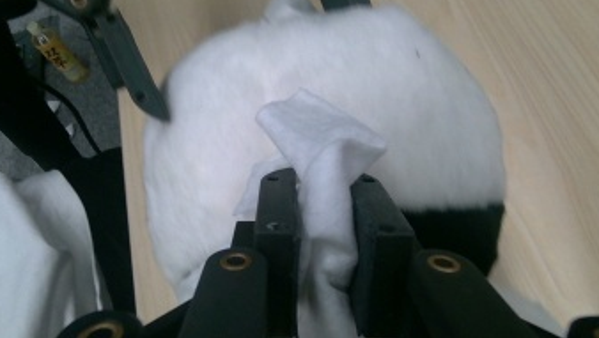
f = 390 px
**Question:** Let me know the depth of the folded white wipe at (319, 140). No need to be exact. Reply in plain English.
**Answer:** The camera is 4 inches from the folded white wipe at (319, 140).

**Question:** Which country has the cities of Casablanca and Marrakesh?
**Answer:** Morocco

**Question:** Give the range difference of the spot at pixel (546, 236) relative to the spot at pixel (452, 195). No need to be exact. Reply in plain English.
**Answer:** 4 inches.

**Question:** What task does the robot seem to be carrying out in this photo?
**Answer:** Wiping a fluffy object with a cloth

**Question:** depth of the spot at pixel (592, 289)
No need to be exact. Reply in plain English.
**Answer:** 8 inches from the camera.

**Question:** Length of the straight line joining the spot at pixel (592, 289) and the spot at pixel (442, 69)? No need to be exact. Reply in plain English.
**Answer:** I get 6 inches.

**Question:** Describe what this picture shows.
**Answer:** A black gripper holds a white cloth over a fluffy white object with a black section, resting on a light wooden surface.

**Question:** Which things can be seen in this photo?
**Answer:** Black gripper, white cloth, fluffy white-and-black object, wooden surface, bottle

